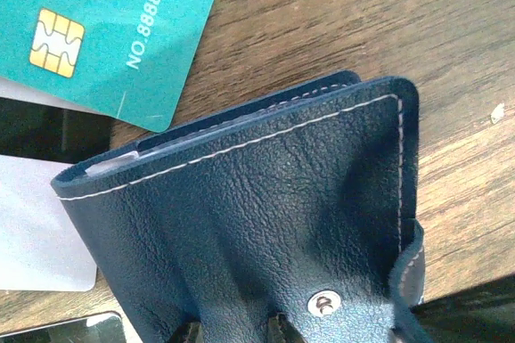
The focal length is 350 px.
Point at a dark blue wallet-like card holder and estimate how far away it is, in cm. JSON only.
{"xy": [274, 201], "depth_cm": 7.6}
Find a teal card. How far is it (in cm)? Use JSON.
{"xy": [114, 55], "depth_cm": 7.6}
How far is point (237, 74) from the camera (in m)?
0.086
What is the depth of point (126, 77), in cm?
7.8
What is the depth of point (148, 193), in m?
0.071
